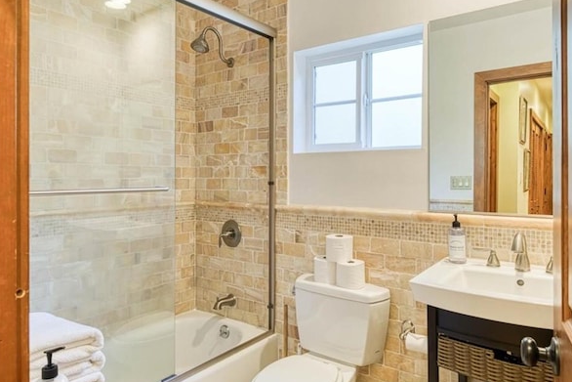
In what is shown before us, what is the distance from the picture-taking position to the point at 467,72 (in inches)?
67.5

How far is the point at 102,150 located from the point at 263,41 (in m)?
1.10

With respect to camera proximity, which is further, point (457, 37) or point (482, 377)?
point (457, 37)

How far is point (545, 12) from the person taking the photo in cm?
154

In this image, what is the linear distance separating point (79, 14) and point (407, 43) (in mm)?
1663

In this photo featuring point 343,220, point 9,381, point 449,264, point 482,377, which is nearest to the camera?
point 9,381

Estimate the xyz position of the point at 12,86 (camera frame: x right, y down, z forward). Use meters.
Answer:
(-0.29, -0.11, 0.41)

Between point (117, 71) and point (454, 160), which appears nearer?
point (454, 160)

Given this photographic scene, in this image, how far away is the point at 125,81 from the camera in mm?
2121

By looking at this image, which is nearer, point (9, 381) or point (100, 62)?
point (9, 381)

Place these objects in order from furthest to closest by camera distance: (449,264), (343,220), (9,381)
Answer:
(343,220), (449,264), (9,381)

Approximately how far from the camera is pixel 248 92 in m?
2.40

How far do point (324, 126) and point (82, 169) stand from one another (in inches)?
51.7

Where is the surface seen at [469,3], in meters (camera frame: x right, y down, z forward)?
(0.78, -0.80, 1.69)

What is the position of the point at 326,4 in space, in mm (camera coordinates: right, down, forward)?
(213, -982, 2081)

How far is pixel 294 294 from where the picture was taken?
2162 mm

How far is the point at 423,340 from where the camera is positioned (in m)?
1.70

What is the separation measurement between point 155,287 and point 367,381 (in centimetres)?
126

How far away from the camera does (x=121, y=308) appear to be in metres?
2.10

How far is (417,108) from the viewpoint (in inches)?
76.9

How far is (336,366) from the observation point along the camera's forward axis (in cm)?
181

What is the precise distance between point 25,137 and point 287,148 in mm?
1857

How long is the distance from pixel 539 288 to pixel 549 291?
1.2 inches
